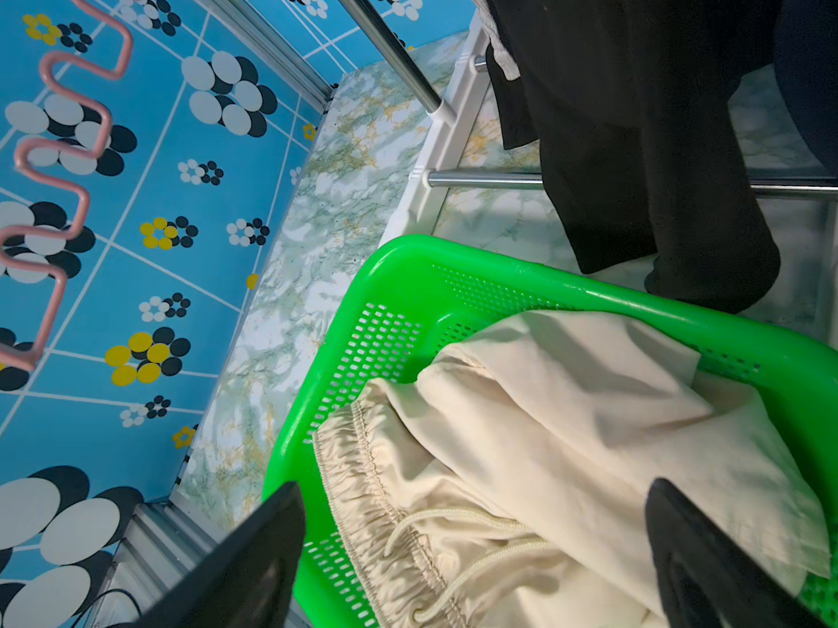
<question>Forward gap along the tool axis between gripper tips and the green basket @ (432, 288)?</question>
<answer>Still 10.7 inches.</answer>
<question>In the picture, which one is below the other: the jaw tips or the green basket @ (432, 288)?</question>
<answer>In the picture, the jaw tips are below the green basket @ (432, 288).</answer>
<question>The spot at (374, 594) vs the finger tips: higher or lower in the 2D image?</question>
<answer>In the 2D image, the spot at (374, 594) appears lower than the finger tips.</answer>
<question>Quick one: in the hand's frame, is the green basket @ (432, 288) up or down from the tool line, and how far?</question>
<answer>Move the gripper 3.3 inches down.</answer>
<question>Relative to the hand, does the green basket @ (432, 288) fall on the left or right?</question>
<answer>Hmm, left.</answer>
